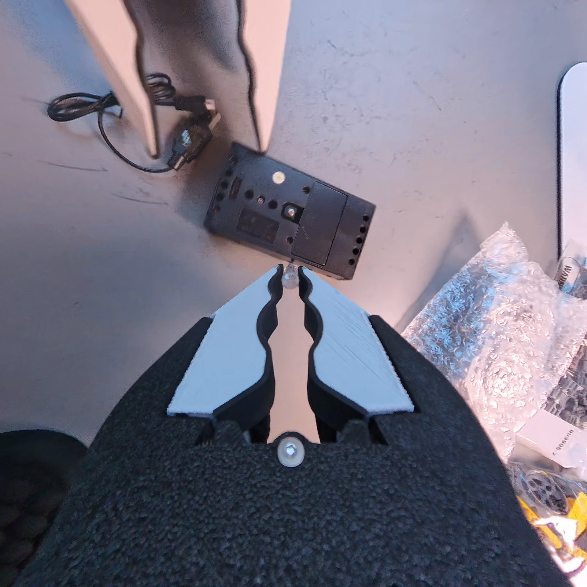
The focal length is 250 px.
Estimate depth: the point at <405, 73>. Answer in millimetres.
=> 199 millimetres.
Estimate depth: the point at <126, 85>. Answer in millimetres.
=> 115 millimetres.
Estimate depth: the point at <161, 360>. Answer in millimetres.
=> 78 millimetres.
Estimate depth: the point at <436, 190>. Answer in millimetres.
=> 210 millimetres.
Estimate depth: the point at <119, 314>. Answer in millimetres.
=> 166 millimetres.
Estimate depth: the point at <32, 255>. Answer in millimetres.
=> 154 millimetres.
